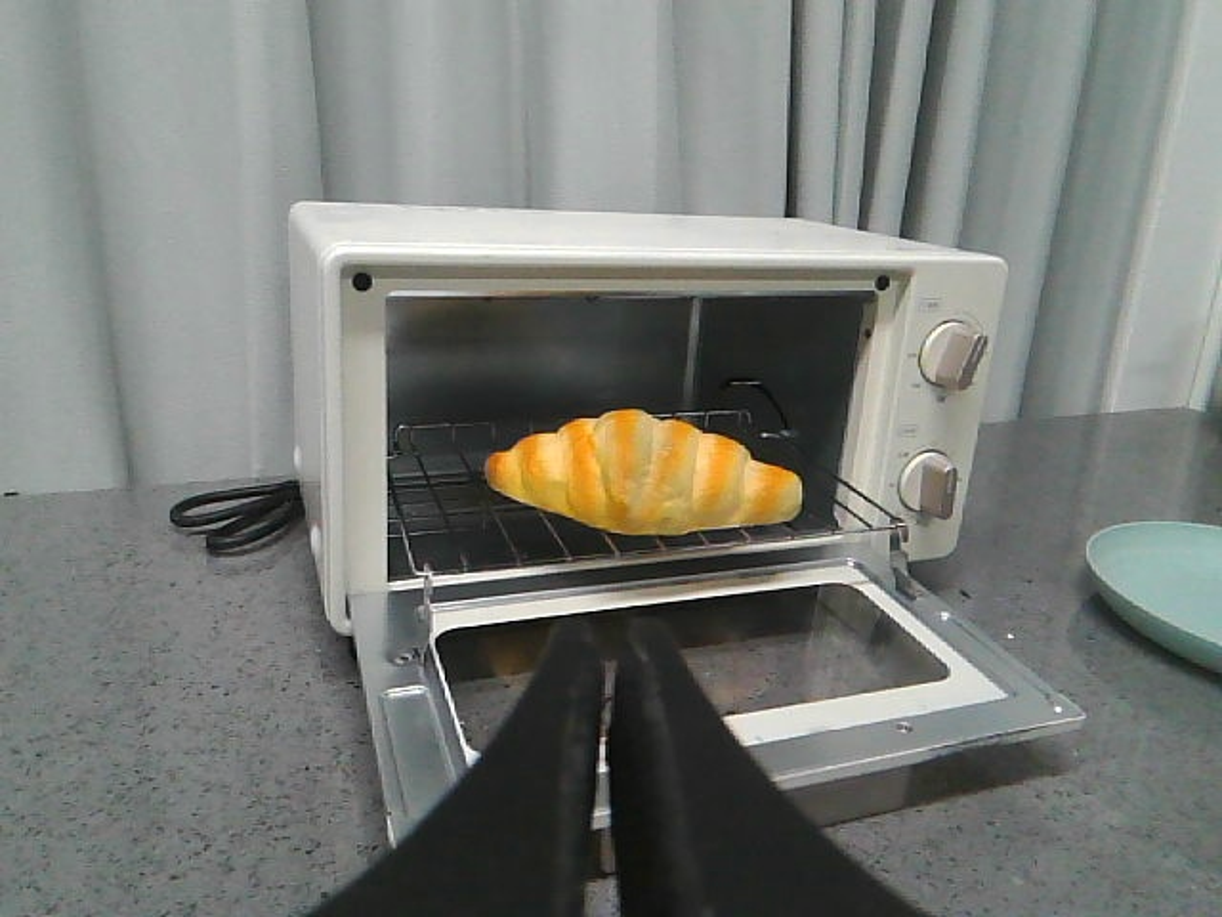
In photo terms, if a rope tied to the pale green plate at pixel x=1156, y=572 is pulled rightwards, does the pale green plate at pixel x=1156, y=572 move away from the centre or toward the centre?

away from the centre

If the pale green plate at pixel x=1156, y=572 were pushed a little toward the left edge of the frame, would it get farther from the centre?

no

